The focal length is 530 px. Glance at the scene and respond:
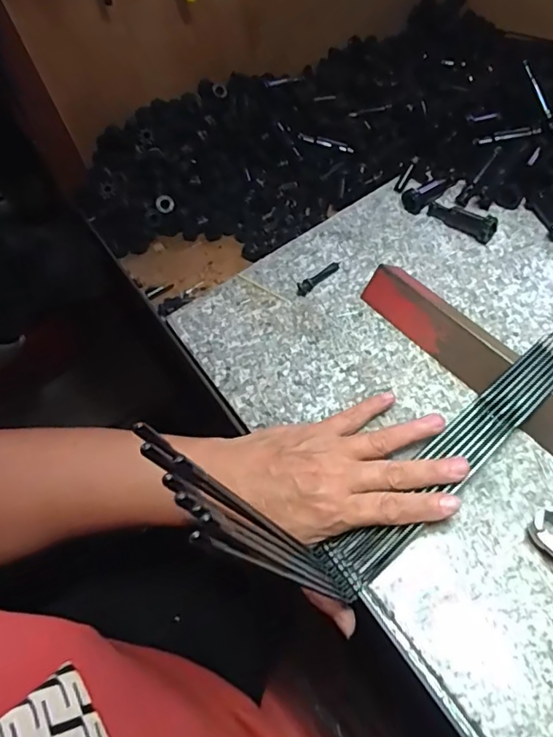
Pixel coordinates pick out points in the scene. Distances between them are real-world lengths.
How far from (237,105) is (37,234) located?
0.900 feet

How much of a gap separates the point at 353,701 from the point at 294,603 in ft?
0.294

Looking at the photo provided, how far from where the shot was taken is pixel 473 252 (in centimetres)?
47.5

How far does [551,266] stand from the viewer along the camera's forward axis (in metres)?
0.456

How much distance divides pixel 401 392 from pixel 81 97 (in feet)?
1.627

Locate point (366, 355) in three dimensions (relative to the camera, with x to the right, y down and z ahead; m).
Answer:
(0.075, -0.015, 0.436)

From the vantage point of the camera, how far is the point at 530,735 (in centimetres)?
30.5

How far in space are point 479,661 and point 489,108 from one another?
483mm

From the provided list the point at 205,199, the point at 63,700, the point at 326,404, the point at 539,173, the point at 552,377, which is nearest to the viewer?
the point at 63,700

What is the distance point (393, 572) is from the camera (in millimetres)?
354

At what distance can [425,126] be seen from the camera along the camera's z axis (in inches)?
20.56

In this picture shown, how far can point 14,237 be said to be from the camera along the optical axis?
60.4 cm

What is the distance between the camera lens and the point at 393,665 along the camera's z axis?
1.667ft

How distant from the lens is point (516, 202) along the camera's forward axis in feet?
1.618

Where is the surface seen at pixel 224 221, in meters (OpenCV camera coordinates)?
(-0.055, -0.164, 0.567)

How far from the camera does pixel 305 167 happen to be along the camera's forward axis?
0.563 m

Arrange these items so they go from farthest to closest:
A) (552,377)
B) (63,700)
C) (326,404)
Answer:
(326,404), (552,377), (63,700)

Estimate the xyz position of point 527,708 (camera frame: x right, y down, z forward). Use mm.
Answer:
(135, 176, 311)

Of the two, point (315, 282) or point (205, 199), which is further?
point (205, 199)

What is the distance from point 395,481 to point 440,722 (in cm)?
25.3

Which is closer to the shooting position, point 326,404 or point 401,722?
point 326,404

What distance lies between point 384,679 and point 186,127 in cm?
59.0
